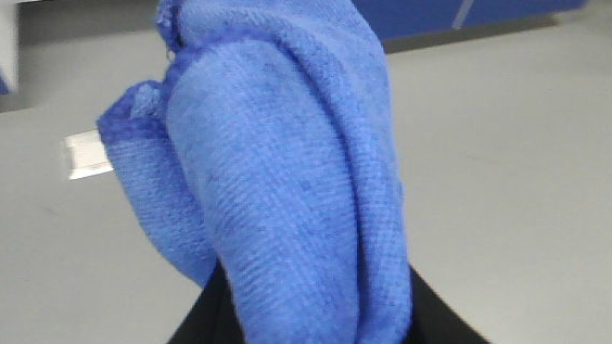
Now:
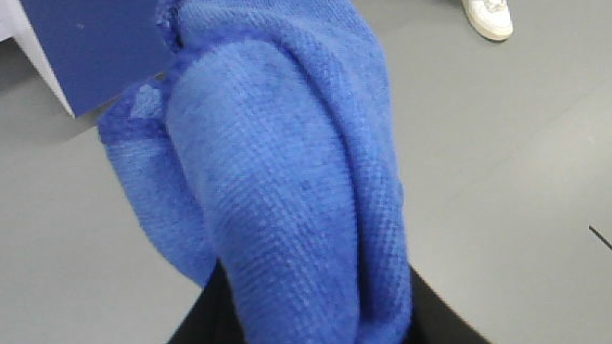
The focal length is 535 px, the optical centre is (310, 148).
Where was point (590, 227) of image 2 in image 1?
out of view
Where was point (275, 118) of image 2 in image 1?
moved
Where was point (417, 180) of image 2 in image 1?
[599, 220]
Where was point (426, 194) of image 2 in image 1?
[605, 236]
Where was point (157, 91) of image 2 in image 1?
on the gripper
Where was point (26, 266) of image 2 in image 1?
hidden
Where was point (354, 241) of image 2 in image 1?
moved
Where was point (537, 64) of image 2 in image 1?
out of view
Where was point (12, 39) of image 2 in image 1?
out of view
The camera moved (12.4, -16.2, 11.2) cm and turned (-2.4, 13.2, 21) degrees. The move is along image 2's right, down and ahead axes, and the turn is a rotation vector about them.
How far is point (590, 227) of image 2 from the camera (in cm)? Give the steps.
Match in image 1: out of view, so can't triangulate
Depth ~ 125.8 cm
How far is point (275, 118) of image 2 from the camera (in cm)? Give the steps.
Match in image 1: it moved, so can't triangulate
Depth ~ 9.9 cm
